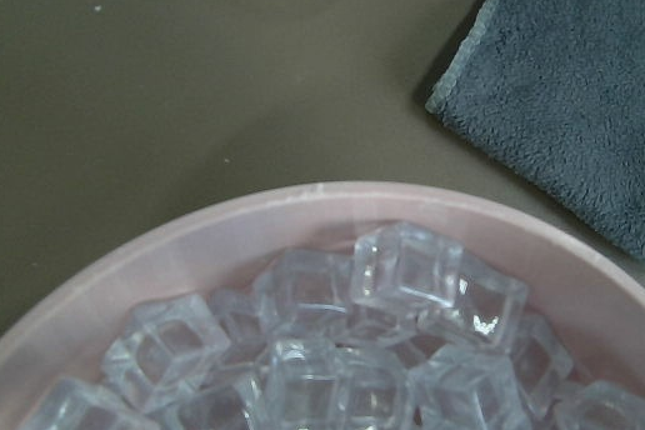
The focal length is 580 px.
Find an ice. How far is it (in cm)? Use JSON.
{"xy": [173, 340], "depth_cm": 15.1}
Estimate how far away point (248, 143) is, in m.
0.223
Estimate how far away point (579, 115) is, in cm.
23.6
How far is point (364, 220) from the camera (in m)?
0.143
